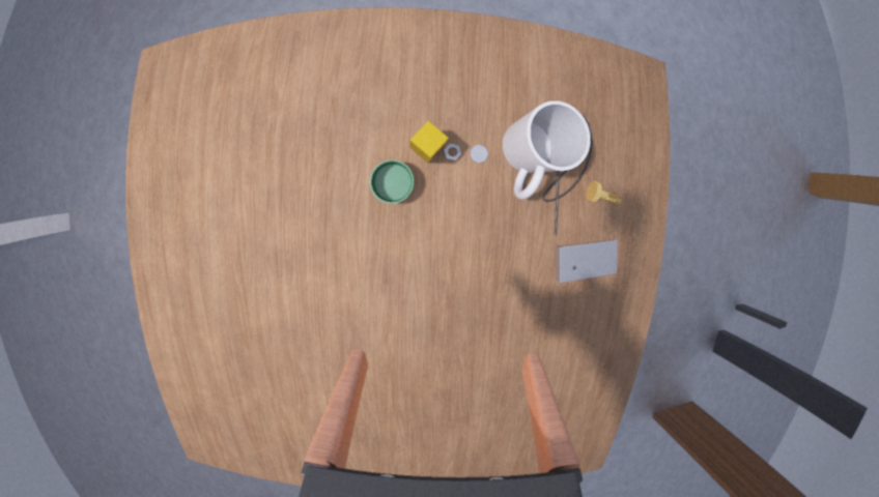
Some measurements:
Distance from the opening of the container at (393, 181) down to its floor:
29 mm
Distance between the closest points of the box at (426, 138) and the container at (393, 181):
21 mm
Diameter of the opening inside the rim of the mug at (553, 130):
69 mm
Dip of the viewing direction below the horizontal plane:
79 degrees
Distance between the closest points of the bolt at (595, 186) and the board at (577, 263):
53 mm
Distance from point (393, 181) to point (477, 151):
114 mm
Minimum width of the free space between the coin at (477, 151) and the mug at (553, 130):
21 mm
